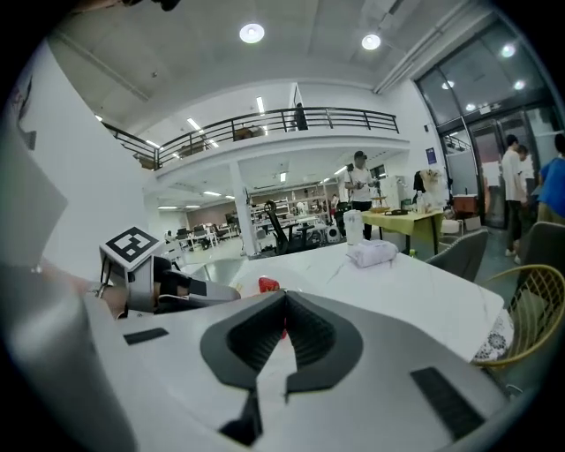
Prompt: how far is it the spot at pixel column 226, row 129 to the spot at pixel column 365, row 129
(in m)
Response: 3.94 m.

Prompt: At what distance from the camera does the spot at pixel column 389, row 131 appear? (in m)
Response: 3.17 m.

Prompt: Length of the straight line joining the spot at pixel column 259, row 109 and the spot at pixel column 294, row 135? (in m)
Response: 3.73 m.

Prompt: Depth of the spot at pixel column 365, row 129 from the viewer? (in m)
Response: 2.87 m.

Prompt: How far from the camera would you say the spot at pixel column 294, row 135 is? (in m)
Response: 2.84 m.

